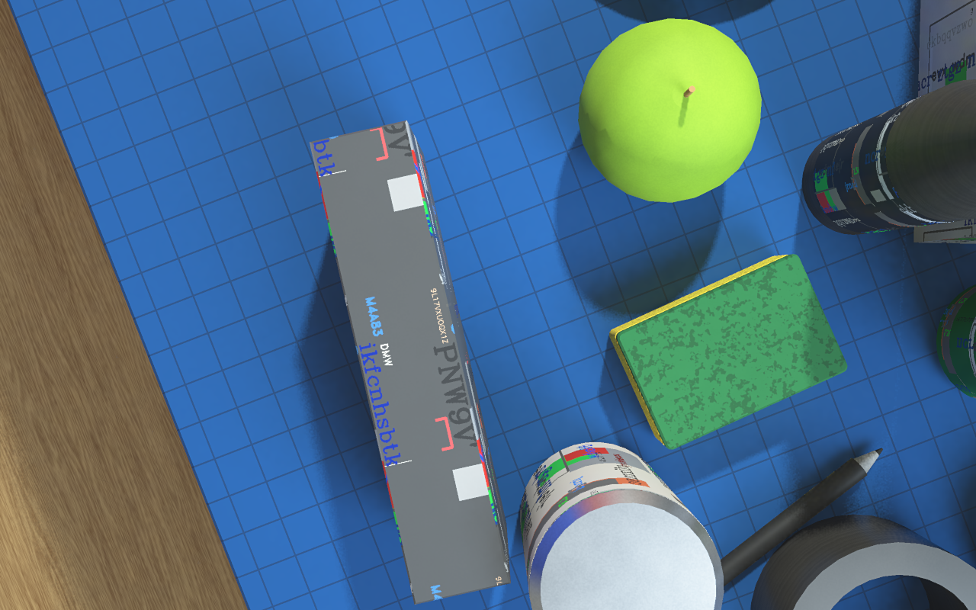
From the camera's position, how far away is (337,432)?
44.0 cm

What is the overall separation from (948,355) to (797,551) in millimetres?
119

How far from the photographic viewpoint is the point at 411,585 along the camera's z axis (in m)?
0.351

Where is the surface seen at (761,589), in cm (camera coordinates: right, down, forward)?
(13.4, 14.0, 43.2)

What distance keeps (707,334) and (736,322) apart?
1.4cm

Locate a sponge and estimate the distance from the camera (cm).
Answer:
(728, 350), 40.8 cm

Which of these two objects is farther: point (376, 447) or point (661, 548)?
point (376, 447)

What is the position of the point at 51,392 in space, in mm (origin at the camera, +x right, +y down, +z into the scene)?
(-604, 121, 1217)

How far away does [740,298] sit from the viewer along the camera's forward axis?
407mm

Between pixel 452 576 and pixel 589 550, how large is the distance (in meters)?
0.059

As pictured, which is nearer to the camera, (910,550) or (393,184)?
(393,184)

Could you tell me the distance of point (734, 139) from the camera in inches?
14.60

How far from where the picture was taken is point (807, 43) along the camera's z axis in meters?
0.435

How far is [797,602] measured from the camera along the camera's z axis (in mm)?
393

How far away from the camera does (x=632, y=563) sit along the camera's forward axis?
33.0 cm

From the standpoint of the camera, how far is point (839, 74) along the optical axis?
43.5 centimetres

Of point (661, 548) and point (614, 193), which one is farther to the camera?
point (614, 193)

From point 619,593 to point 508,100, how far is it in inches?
9.37

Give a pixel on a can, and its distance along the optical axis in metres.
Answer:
(613, 537), 0.330 metres
